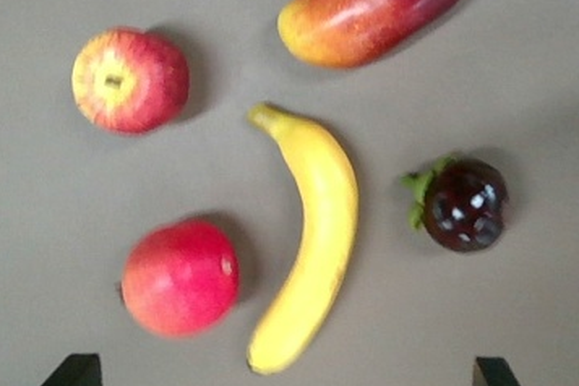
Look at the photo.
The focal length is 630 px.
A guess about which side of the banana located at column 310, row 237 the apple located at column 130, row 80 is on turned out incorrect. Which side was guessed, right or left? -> right
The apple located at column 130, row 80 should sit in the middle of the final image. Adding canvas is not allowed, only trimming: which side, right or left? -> right
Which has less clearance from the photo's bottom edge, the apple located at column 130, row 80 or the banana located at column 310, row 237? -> the banana
